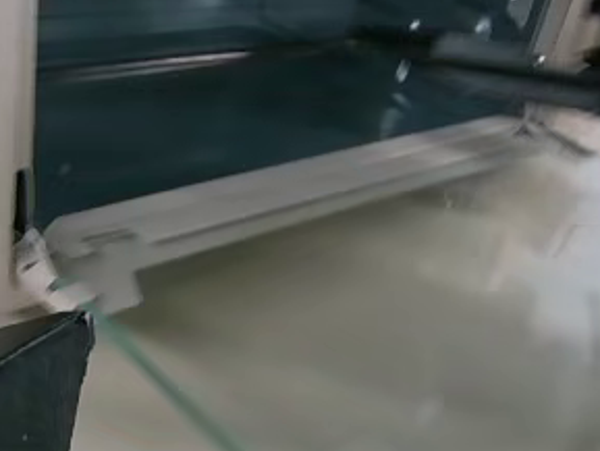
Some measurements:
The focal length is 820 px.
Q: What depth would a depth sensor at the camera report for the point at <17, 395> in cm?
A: About 7.7 centimetres.
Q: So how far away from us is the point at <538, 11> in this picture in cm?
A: About 36.3 centimetres.
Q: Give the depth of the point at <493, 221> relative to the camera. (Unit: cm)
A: About 37.0 centimetres.
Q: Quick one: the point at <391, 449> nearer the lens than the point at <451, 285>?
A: Yes.
